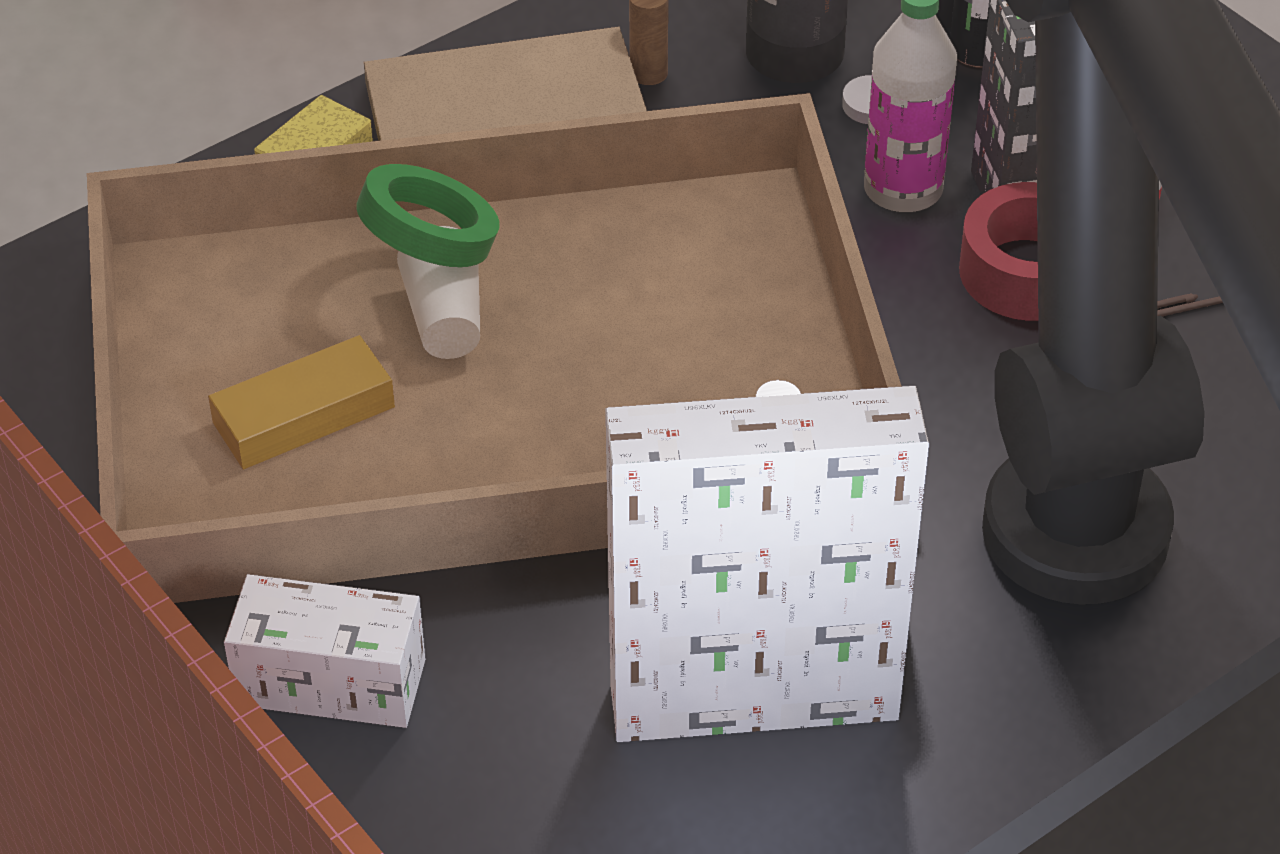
Input: does the box at <503, 85> exceed 1.3m in distance from the camera
(Y/N)
Output: Y
Input: depth from camera for pixel <1171, 162>
No need to be exact.
Output: 1.6m
Input: which is nearer, pixel <1251, 234> or pixel <378, 181>
Output: pixel <1251, 234>
Input: Checking: how far is pixel <815, 386> from my camera right now? No need to be exact.
Output: 2.2m
Input: From where this photo was taken, how far away is the block at <301, 401>? No need to be exact.
Output: 2.1m
Input: Distance from the block at <301, 401> to the box at <503, 85>? No need to be exact.
Output: 0.4m
